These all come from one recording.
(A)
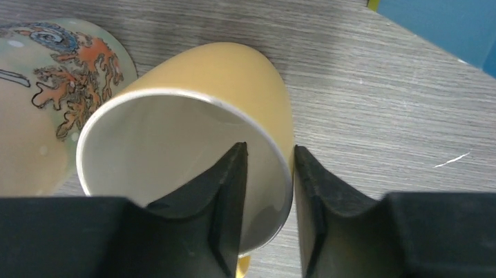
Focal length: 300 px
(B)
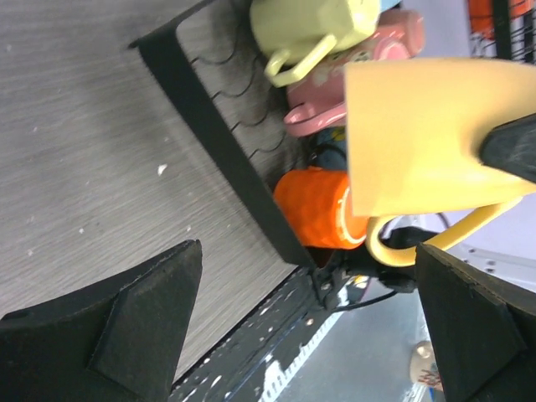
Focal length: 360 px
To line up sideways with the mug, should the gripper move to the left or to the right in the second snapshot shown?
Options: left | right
right
